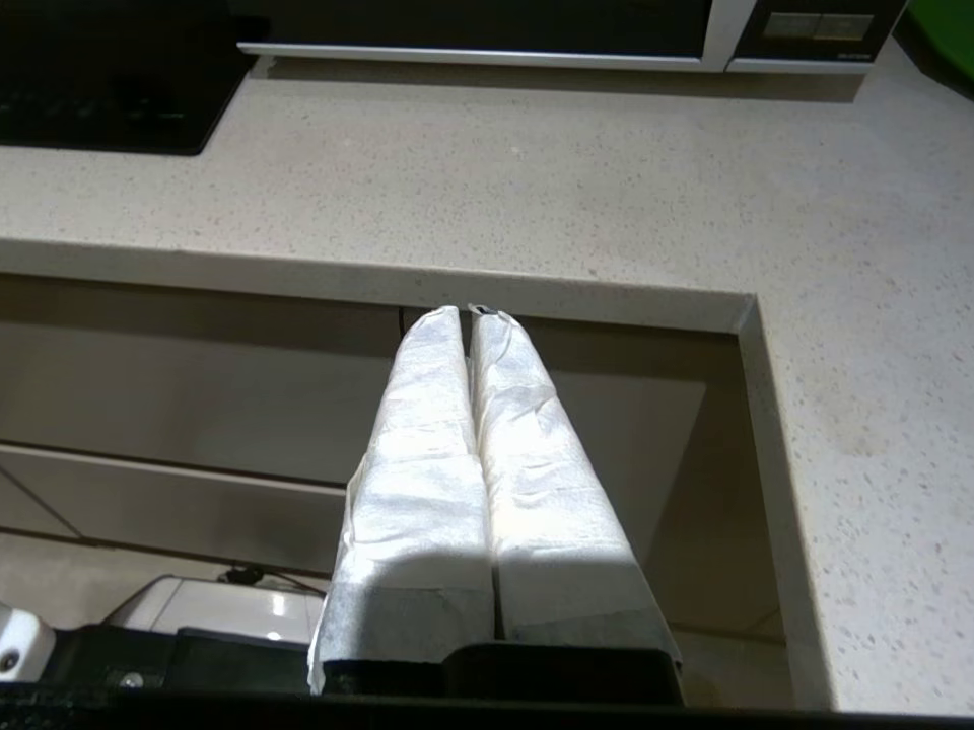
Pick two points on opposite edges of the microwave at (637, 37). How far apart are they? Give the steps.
Actual span: about 46.6 cm
Opposite edges: (238, 37), (887, 37)
Apparent span = 887 - 238 = 649 px
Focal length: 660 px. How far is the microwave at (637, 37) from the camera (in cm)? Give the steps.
Distance = focal length * actual span / apparent span = 660 * 46.6 / 649 = 47.4 cm
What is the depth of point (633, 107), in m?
0.475
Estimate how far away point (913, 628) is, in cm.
27.1
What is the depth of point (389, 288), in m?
0.421
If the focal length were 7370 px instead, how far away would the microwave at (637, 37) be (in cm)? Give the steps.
Distance = focal length * actual span / apparent span = 7370 * 46.6 / 649 = 529.2 cm
